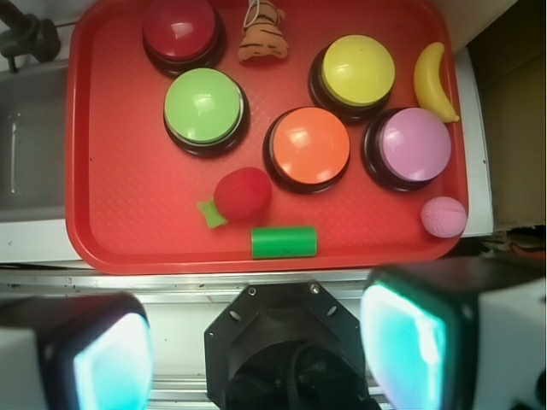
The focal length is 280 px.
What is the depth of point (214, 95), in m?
0.253
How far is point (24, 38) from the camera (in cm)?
25.3
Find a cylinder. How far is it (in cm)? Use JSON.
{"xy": [284, 242], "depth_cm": 26.5}
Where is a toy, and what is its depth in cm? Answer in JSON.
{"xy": [244, 192], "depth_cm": 24.8}
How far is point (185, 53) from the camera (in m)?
0.267
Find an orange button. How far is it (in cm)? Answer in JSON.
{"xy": [308, 148], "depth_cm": 25.4}
